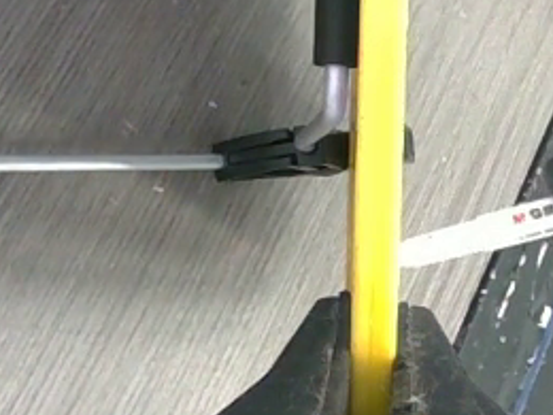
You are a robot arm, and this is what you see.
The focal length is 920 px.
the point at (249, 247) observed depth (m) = 0.333
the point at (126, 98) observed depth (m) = 0.295
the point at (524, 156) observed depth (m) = 0.438
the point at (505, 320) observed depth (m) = 0.441
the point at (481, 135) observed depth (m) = 0.414
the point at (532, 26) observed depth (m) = 0.431
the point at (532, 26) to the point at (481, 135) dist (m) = 0.063
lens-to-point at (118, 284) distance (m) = 0.300
